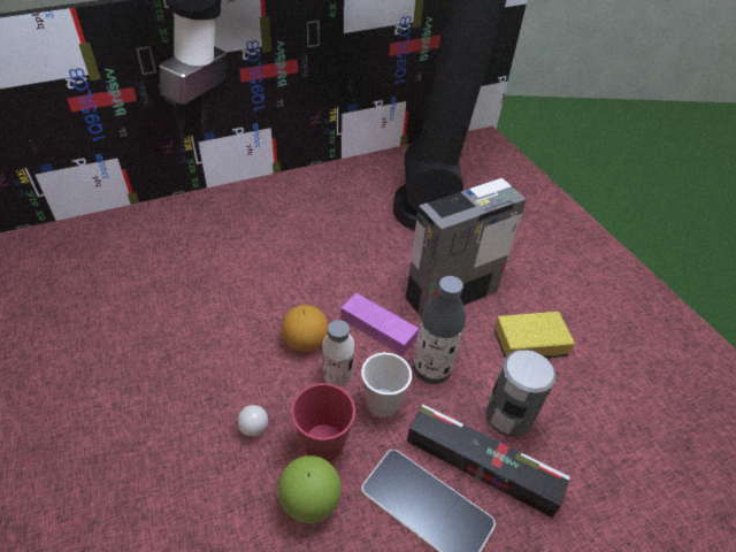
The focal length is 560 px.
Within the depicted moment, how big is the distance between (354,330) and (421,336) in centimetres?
15.2

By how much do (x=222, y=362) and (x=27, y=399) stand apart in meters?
0.291

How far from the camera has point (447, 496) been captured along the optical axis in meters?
0.731

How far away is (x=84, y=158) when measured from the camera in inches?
39.85

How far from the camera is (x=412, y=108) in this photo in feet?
4.095

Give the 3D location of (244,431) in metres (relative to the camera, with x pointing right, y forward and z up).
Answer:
(-0.169, 0.756, -0.214)

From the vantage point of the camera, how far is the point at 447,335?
772 mm

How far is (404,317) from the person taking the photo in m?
0.946

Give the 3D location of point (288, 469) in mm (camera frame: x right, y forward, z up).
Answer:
(-99, 684, -239)

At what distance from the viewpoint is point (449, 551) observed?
68.4 cm

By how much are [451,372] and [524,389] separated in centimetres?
15.9

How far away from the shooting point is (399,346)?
2.891 ft

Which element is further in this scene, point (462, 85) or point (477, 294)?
point (477, 294)

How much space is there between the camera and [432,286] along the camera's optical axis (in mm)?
884

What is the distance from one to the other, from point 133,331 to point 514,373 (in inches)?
23.41

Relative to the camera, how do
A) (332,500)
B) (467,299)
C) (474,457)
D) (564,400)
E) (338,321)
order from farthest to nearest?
(467,299) > (564,400) > (338,321) > (474,457) > (332,500)

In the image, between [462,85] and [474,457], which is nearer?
[474,457]
